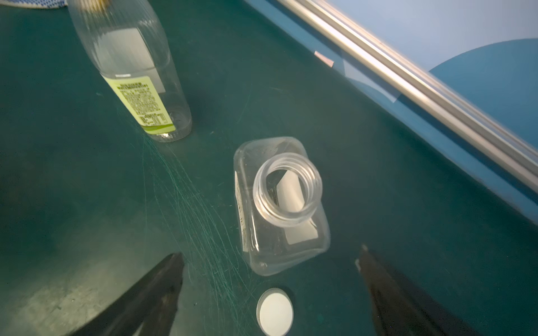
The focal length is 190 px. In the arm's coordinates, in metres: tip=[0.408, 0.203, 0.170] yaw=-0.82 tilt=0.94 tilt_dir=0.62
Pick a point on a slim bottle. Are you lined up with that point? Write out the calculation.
Slim bottle: pixel (118, 27)
Going straight down, the gripper lands at: (250, 262)
Offset right in the image ≈ -0.122 m
Offset up in the image ≈ 0.144 m
Image right, in the arm's axes = (cos(yaw), sin(yaw)) = (cos(-0.82), sin(-0.82)) = (0.682, -0.731)
Image up, in the arm's axes = (-sin(yaw), cos(yaw)) = (0.731, 0.682)
Move = offset right · image right + offset up · image up = -0.122 · (0.682, -0.731) + 0.144 · (0.731, 0.682) = (0.022, 0.187) m
New position = tip + move = (0.408, 0.203) + (0.022, 0.187) = (0.430, 0.390) m
Distance to move = √(0.022² + 0.187²) = 0.188 m
Lined up (within 0.02 m)? 0.188 ≥ 0.02, so no
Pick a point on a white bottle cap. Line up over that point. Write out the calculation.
White bottle cap: pixel (275, 308)
Going straight down, the gripper lands at: (250, 262)
Offset right in the image ≈ 0.030 m
Offset up in the image ≈ -0.043 m
Image right, in the arm's axes = (cos(yaw), sin(yaw)) = (cos(-0.82), sin(-0.82)) = (0.682, -0.731)
Image up, in the arm's axes = (-sin(yaw), cos(yaw)) = (0.731, 0.682)
Move = offset right · image right + offset up · image up = 0.030 · (0.682, -0.731) + (-0.043) · (0.731, 0.682) = (-0.011, -0.051) m
New position = tip + move = (0.408, 0.203) + (-0.011, -0.051) = (0.397, 0.152) m
Distance to move = √((-0.011)² + (-0.051)²) = 0.052 m
Lined up before the move (within 0.02 m)? 0.052 ≥ 0.02, so no
